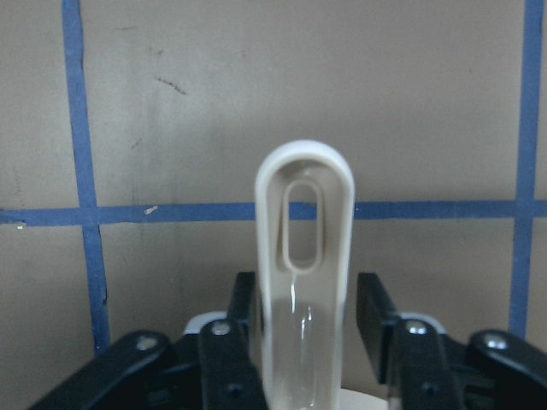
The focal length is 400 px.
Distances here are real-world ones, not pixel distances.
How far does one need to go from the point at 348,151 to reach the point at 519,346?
0.13 m

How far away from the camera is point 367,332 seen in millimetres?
129

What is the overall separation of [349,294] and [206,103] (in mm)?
129

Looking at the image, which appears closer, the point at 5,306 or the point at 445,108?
the point at 445,108

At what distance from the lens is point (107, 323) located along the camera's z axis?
223 mm

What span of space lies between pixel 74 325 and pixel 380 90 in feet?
0.70

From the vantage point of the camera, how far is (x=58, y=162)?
0.716 feet

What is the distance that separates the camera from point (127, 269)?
0.22 meters

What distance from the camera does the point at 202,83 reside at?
0.21 metres

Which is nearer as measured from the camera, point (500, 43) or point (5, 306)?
point (500, 43)

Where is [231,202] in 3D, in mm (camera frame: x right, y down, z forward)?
(-25, -1, 215)

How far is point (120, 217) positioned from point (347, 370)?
152mm

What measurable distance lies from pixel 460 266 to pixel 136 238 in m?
0.18

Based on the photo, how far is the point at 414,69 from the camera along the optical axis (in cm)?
20.5

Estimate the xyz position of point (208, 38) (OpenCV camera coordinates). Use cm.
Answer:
(-3.7, -8.7, 20.9)

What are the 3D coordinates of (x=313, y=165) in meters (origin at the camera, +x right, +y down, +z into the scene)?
(0.013, -0.014, 0.143)

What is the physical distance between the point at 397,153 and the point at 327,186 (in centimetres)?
7.8

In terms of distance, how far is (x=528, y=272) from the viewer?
0.688ft

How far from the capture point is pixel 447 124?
20.6cm

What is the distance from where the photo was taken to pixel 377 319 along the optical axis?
118mm
